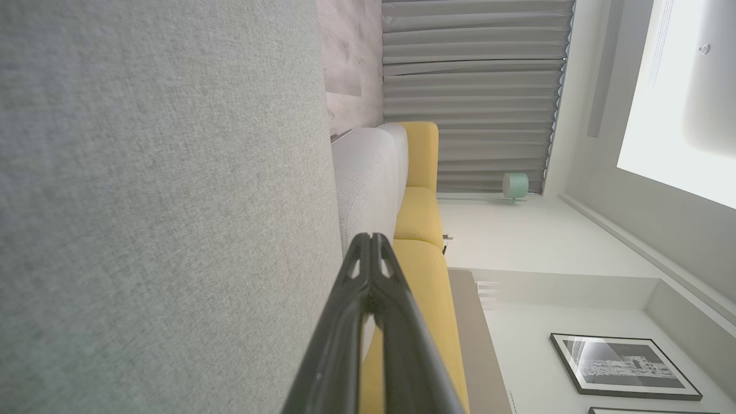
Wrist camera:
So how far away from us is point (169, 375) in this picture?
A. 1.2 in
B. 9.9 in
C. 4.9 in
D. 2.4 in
C
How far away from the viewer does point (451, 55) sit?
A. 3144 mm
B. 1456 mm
A
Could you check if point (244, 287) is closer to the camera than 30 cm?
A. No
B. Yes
B
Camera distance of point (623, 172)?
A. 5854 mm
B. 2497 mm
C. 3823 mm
B
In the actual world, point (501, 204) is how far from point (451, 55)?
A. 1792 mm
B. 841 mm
A
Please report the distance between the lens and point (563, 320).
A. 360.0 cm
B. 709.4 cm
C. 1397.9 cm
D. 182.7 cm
D
